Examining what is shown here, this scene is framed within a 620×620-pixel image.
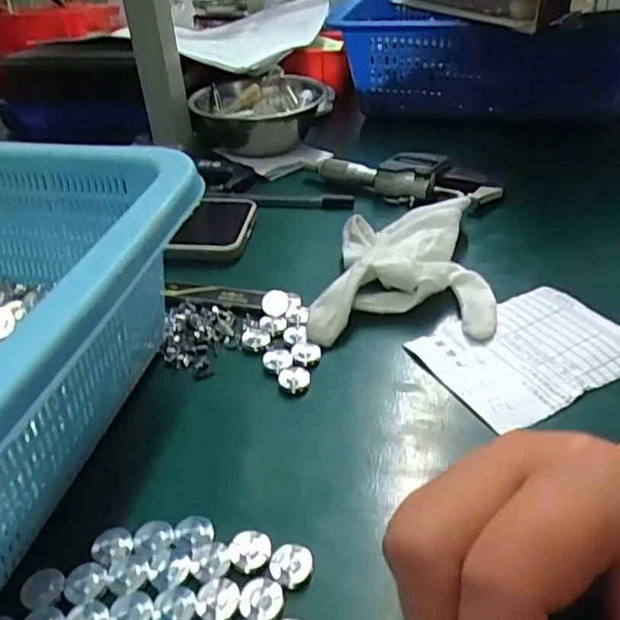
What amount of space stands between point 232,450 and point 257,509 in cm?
3.7

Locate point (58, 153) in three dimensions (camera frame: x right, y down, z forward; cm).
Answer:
(-13.1, -8.2, 30.2)

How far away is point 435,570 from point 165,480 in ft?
0.529

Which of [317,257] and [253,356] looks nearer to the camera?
[253,356]

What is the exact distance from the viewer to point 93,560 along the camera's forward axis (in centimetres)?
22.2

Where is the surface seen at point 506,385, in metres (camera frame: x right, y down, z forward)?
(0.097, 0.037, 0.286)

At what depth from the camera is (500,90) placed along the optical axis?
1.856ft

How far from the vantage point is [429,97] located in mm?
582

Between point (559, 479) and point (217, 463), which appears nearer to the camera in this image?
point (559, 479)

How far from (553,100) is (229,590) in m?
0.538

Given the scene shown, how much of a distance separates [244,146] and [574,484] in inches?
18.14

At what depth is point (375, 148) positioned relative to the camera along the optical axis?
0.646 m

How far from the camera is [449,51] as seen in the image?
1.816ft

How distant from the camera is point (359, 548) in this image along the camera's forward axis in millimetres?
223

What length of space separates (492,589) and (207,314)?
250 mm

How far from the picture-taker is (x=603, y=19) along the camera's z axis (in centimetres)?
44.8

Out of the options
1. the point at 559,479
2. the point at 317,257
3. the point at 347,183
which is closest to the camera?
the point at 559,479

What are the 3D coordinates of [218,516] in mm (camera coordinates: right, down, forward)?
(-37, 85, 237)

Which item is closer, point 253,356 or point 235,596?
point 235,596

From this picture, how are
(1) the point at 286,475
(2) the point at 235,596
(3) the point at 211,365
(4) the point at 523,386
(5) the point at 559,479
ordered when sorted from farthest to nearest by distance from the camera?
(3) the point at 211,365
(4) the point at 523,386
(1) the point at 286,475
(2) the point at 235,596
(5) the point at 559,479

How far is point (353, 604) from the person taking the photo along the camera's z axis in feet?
0.673

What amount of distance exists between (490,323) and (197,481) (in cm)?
17.6

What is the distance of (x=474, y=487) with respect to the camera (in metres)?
0.150
